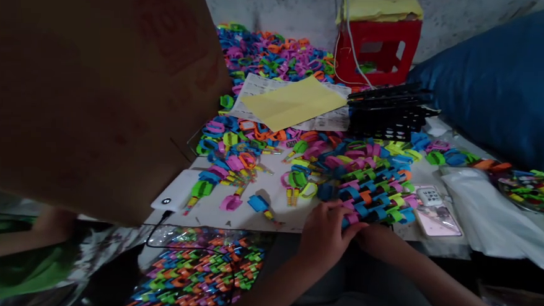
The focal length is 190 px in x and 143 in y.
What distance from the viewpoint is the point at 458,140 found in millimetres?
548

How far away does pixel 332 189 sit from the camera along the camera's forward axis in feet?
1.479

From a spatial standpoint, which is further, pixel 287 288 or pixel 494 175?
pixel 494 175

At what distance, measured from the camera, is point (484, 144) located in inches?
18.67

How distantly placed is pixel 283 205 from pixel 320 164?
0.173 metres

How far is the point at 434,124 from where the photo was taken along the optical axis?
1.834ft

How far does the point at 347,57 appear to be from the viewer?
742 mm

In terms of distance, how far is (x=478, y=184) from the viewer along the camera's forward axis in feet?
1.229

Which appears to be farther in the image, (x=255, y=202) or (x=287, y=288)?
(x=255, y=202)

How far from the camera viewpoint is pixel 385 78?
780mm

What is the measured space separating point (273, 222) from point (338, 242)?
18.7 cm

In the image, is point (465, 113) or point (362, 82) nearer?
point (465, 113)

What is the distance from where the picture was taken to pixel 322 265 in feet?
0.830

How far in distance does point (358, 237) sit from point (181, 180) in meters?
0.456

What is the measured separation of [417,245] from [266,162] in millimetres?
459

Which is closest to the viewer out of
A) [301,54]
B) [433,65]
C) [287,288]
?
[287,288]

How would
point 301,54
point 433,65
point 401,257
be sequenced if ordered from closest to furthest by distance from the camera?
point 401,257, point 433,65, point 301,54

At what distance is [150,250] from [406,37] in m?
1.374

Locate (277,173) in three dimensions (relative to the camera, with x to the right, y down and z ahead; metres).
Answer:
(0.015, 0.077, 0.539)

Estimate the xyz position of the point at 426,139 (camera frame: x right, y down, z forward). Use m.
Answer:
(0.488, -0.063, 0.549)

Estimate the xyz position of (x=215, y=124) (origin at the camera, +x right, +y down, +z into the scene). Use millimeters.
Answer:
(-164, -108, 649)

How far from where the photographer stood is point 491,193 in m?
0.353

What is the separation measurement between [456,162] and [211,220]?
0.685 metres
